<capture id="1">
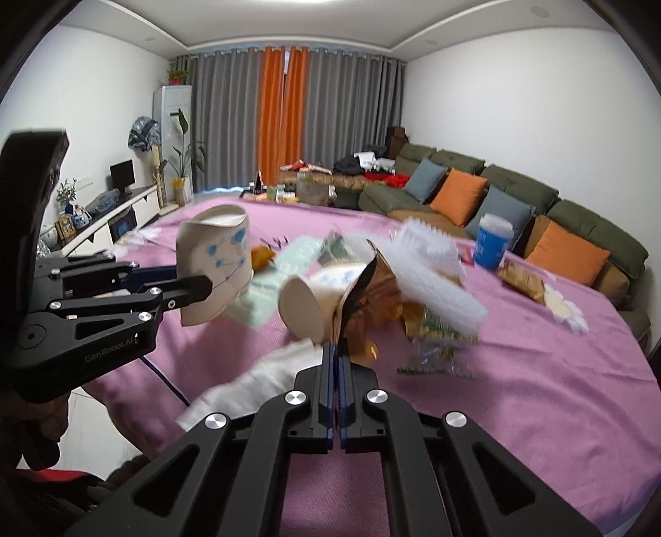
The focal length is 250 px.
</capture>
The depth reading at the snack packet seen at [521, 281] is 1 foot.
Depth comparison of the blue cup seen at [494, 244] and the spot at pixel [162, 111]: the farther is the spot at pixel [162, 111].
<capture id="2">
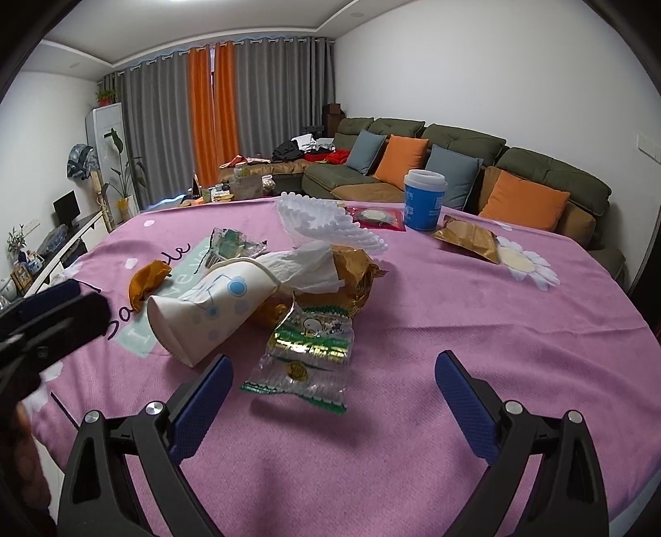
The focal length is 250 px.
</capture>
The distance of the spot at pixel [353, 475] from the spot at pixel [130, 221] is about 2 feet.
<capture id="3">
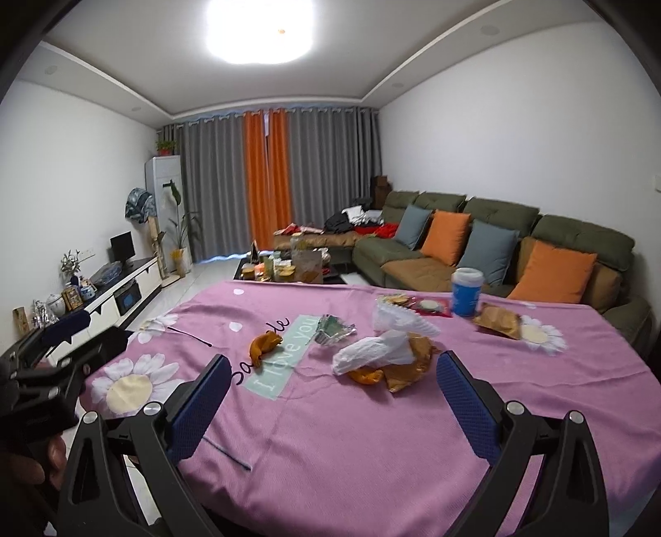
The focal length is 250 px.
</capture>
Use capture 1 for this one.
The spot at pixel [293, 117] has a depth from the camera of 10 feet.
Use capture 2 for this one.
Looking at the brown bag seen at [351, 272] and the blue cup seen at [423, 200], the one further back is the blue cup.
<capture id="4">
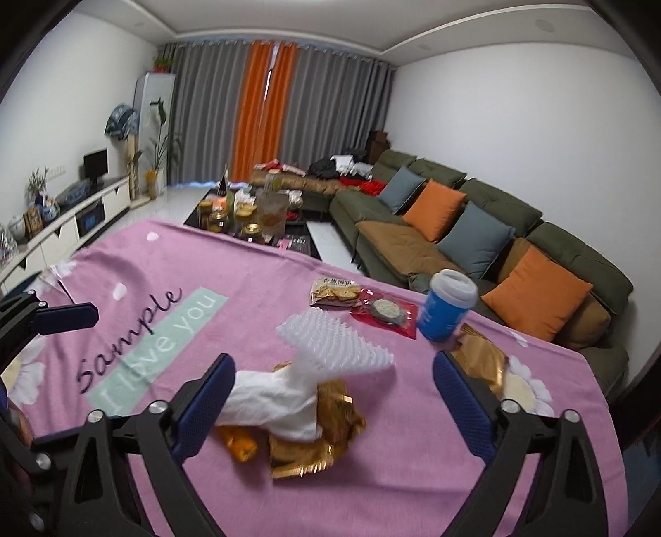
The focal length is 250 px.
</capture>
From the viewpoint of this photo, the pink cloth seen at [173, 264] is 1 foot away.
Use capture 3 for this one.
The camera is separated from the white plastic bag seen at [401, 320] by 1 foot.
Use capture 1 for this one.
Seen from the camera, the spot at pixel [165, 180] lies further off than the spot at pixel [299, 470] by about 8 feet.
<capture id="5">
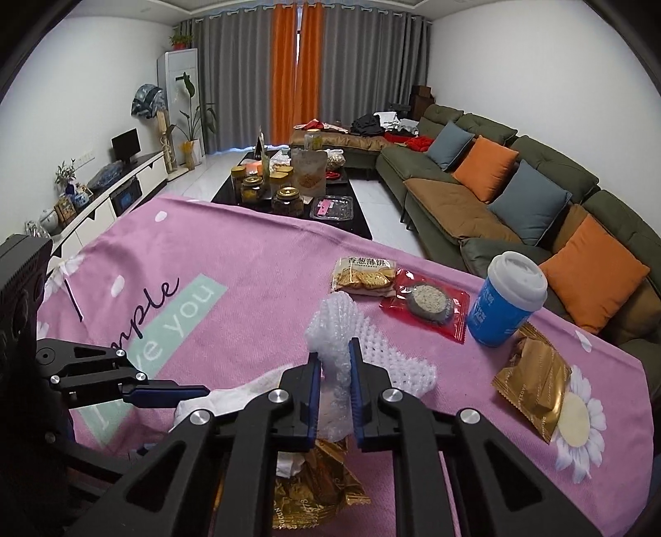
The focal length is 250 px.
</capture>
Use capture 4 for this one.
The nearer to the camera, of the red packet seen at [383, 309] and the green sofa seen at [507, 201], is the red packet.
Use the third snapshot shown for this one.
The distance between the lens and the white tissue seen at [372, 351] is 1 foot.
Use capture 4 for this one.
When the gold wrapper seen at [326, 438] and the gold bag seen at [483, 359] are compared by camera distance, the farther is the gold bag.
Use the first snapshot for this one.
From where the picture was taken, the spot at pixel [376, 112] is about 10 feet away.
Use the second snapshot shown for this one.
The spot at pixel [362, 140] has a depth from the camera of 7 feet.
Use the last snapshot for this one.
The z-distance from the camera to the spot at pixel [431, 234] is 4 feet.
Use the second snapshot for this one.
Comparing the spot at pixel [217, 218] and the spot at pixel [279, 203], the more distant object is the spot at pixel [217, 218].
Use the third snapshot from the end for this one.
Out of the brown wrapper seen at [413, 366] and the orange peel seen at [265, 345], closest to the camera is the brown wrapper.
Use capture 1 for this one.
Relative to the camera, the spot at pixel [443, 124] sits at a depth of 7 feet.
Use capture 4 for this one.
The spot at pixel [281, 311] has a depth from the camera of 1 foot.
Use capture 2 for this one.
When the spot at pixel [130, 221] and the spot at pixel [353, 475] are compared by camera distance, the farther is the spot at pixel [130, 221].
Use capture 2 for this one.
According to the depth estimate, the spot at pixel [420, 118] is 6 feet from the camera.
